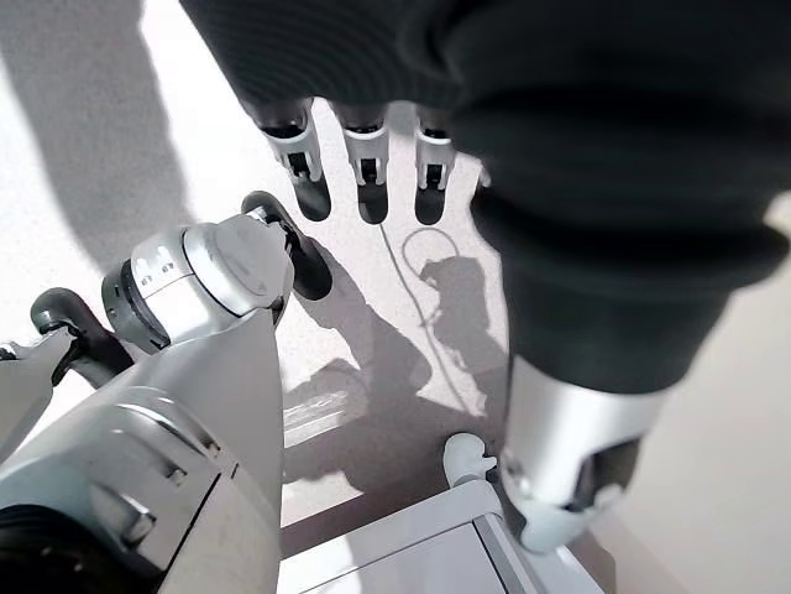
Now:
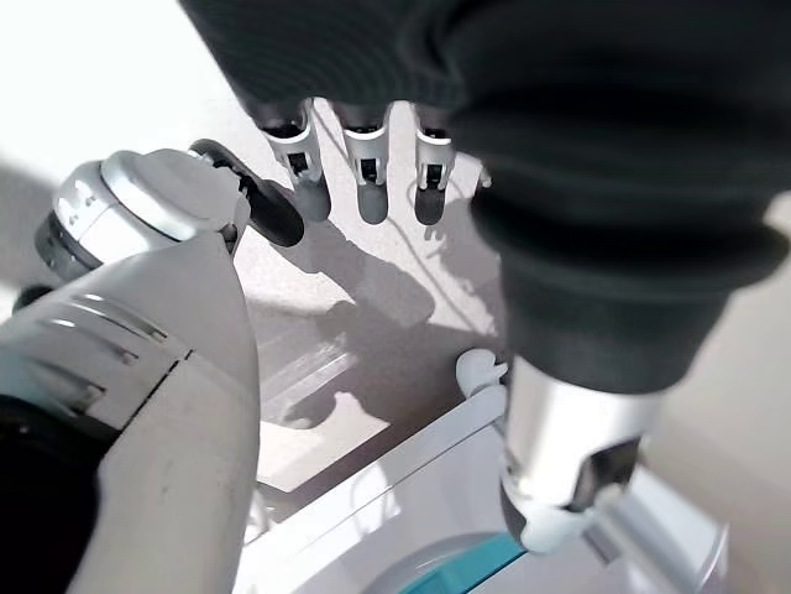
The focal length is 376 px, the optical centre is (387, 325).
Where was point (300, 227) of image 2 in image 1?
[328, 285]
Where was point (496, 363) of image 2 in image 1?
[484, 454]
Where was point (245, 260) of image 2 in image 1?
hidden
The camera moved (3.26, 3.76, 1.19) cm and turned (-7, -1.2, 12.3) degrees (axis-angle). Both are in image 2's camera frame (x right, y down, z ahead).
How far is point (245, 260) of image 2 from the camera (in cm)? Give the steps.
In image 1: hidden, so can't triangulate
Depth by eye ≈ 66.5 cm
